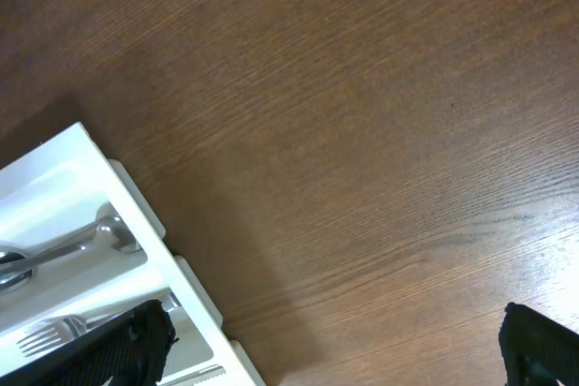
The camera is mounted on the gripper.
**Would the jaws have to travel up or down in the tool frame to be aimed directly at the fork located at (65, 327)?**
down

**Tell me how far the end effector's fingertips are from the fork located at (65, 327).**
about 37.1 centimetres

